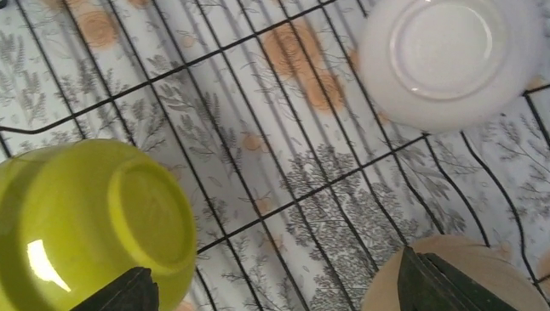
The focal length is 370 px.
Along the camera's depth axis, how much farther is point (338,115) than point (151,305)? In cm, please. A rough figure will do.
19
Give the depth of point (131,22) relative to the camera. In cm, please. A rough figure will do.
27
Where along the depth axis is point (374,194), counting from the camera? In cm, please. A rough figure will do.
26
